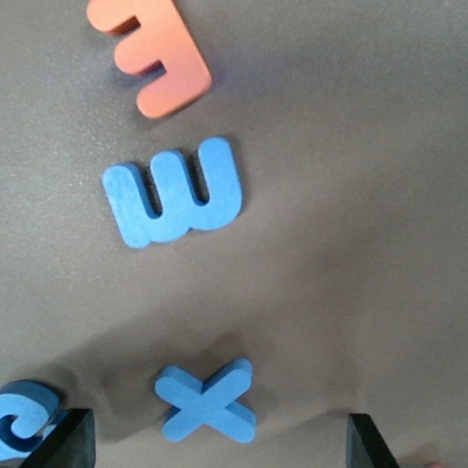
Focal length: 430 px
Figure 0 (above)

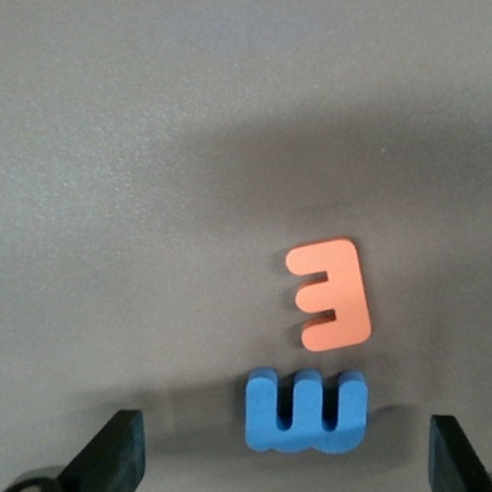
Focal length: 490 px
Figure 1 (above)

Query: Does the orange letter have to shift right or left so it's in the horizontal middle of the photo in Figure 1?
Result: left
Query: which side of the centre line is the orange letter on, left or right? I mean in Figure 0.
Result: left
